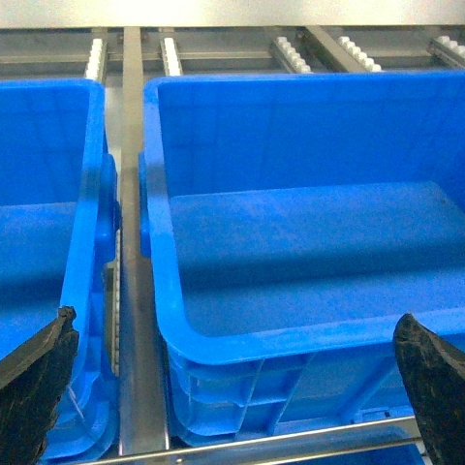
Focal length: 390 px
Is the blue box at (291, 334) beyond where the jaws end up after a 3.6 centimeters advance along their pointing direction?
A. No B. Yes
B. Yes
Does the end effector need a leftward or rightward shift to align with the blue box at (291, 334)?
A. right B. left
A. right
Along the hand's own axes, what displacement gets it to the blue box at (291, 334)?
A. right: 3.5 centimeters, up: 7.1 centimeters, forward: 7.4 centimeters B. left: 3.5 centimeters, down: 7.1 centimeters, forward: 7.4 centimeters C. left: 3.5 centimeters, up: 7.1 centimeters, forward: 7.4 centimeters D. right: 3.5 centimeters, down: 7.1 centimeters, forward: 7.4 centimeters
D. right: 3.5 centimeters, down: 7.1 centimeters, forward: 7.4 centimeters
